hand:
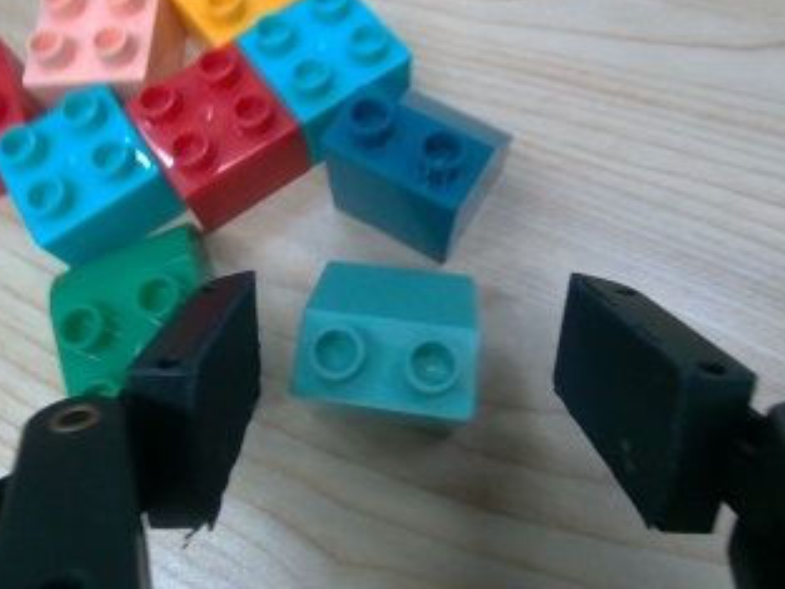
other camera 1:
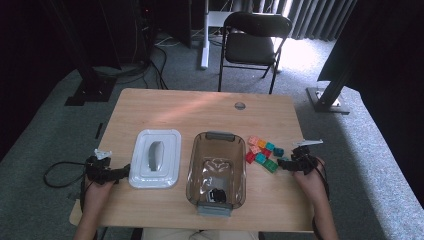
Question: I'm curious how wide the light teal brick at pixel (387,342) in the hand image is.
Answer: Maybe 3.2 centimetres.

